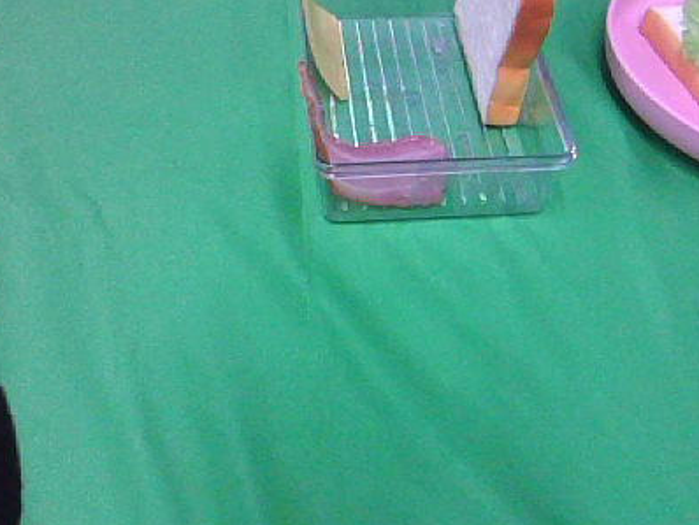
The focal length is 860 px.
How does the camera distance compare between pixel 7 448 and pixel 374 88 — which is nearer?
pixel 7 448

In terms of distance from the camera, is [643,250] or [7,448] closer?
[7,448]

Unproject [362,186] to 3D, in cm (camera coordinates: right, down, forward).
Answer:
(0.7, -3.8, 43.5)

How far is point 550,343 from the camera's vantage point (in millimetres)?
418

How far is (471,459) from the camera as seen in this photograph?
1.251 ft

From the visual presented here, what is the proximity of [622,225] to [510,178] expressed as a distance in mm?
71

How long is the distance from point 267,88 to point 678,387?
28.2 centimetres

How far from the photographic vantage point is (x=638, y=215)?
46.9 centimetres

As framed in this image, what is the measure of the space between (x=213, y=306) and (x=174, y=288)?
0.022 metres

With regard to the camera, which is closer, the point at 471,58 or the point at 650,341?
the point at 650,341

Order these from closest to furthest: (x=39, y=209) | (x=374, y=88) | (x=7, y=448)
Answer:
(x=7, y=448), (x=39, y=209), (x=374, y=88)

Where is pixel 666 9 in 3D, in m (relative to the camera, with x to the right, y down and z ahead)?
(0.203, -0.162, 0.546)

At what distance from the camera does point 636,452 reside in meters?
0.386

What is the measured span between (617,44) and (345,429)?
0.290m

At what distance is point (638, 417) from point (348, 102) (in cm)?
24.1

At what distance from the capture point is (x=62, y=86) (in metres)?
0.510

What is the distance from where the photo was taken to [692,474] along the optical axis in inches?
15.01

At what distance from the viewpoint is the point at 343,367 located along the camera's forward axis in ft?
1.332

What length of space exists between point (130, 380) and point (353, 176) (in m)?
0.141

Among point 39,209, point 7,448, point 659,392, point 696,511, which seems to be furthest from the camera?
point 39,209

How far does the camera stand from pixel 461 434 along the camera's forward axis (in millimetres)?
388

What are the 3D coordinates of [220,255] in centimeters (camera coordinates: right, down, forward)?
(-6.6, -0.4, 44.2)

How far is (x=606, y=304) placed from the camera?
433mm
